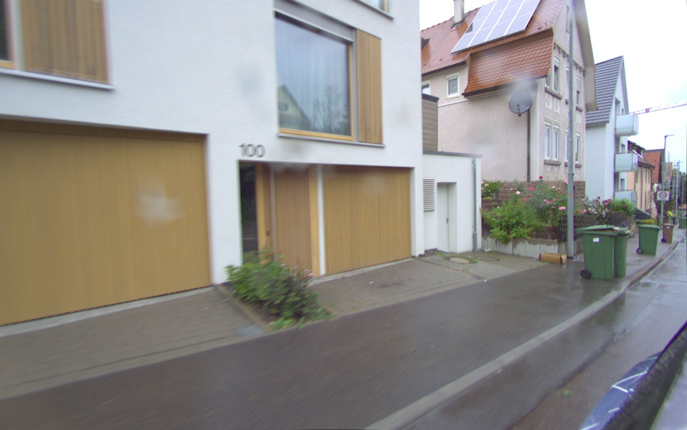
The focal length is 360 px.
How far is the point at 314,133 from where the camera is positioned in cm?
690

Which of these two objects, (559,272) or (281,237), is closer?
(281,237)

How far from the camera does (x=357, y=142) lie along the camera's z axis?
7.43 meters

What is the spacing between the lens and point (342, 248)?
779 cm

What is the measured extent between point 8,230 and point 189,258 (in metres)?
2.04

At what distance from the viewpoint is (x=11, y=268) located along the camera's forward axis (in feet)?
13.4

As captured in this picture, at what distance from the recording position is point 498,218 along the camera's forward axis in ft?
39.9

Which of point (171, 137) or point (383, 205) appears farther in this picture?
point (383, 205)

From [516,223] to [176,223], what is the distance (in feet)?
33.9

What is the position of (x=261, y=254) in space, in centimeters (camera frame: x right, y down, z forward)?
(-123, 67, 564)

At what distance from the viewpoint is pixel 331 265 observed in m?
7.60

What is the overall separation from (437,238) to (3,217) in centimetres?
919

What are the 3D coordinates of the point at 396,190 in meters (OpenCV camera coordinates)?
(1.43, -0.48, 8.85)

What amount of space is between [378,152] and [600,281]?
541cm

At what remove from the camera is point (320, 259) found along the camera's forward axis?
7431mm

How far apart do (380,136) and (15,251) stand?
6485mm

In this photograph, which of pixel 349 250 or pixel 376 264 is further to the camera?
pixel 376 264

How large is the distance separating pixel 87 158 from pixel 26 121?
2.27 ft

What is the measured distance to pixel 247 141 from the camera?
5754 millimetres

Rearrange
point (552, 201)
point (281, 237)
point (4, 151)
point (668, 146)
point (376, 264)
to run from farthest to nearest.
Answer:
point (668, 146), point (552, 201), point (376, 264), point (281, 237), point (4, 151)

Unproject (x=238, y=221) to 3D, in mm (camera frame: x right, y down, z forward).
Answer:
(-1594, 157, 5659)

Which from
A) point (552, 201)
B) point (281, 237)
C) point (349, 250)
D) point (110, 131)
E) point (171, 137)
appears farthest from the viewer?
point (552, 201)

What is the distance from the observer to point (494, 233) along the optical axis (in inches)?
462
